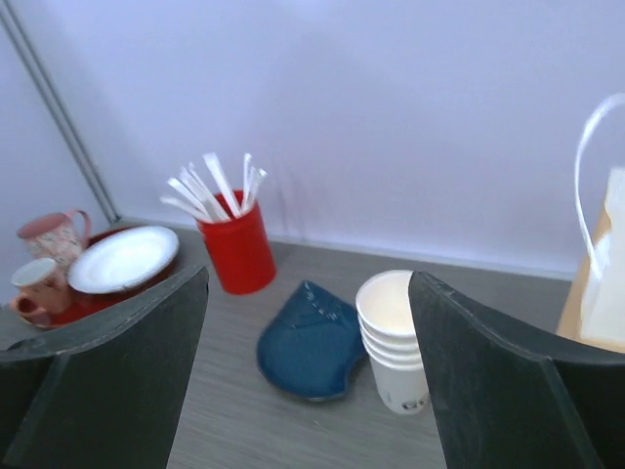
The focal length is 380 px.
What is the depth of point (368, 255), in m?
0.709
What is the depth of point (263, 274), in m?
0.669
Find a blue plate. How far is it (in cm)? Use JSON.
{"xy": [309, 349], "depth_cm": 54.1}
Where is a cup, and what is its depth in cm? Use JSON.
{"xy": [51, 236], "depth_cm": 71.6}
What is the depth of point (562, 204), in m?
0.552
